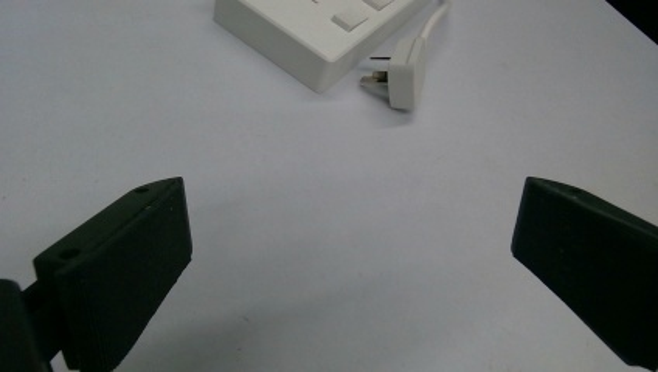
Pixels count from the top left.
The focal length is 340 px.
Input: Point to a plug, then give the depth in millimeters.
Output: (404, 73), 195 millimetres
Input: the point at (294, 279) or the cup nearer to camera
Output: I don't see the cup anywhere in the frame.
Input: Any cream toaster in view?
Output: No.
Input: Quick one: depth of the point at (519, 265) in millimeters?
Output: 181 millimetres.
